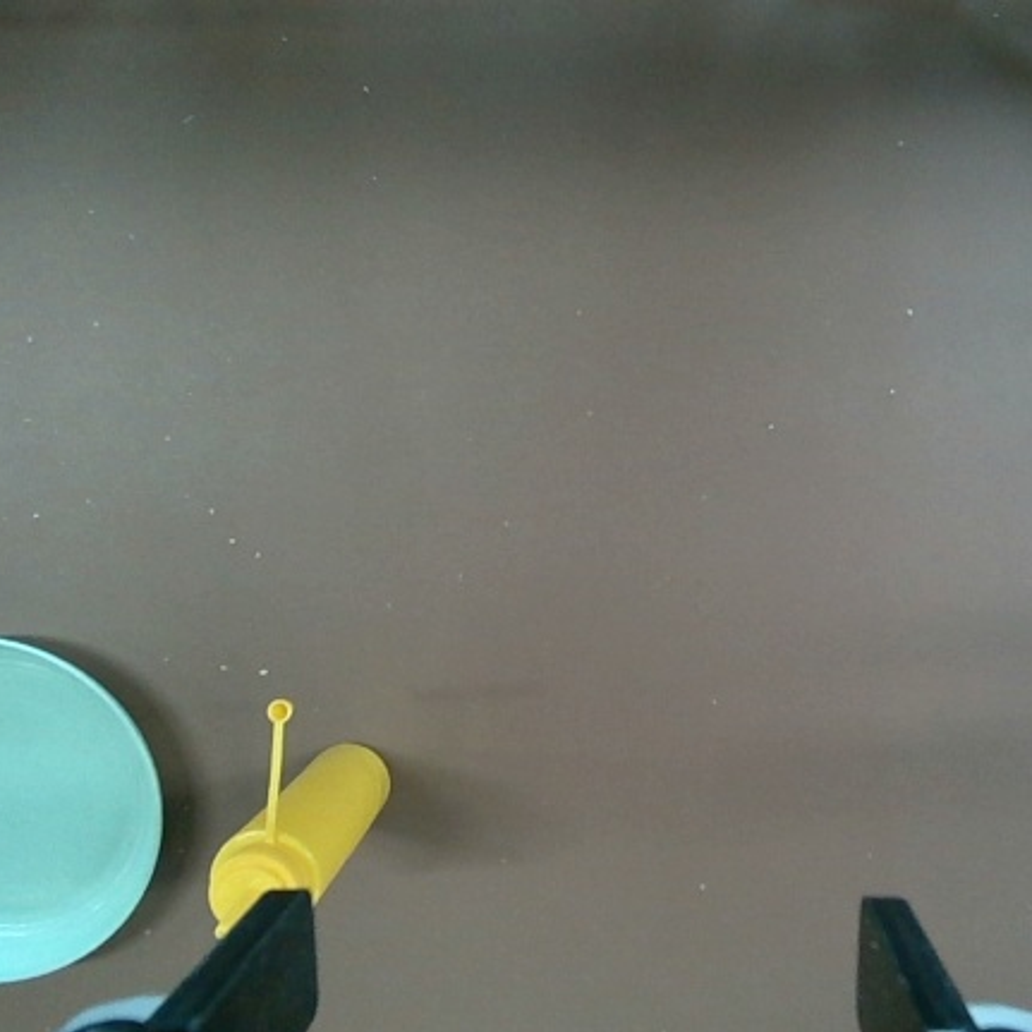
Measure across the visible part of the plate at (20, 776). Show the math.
Actual span: about 19.1 cm
Edges: (23, 645), (23, 978)
Apparent span = 978 - 645 = 333 px
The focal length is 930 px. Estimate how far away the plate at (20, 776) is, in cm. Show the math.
Distance = focal length * actual span / apparent span = 930 * 19.1 / 333 = 53.3 cm
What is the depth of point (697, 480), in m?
0.531
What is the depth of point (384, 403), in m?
0.518
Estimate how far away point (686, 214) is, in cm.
51.6
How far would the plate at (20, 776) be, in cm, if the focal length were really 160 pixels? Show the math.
Distance = focal length * actual span / apparent span = 160 * 19.1 / 333 = 9.2 cm
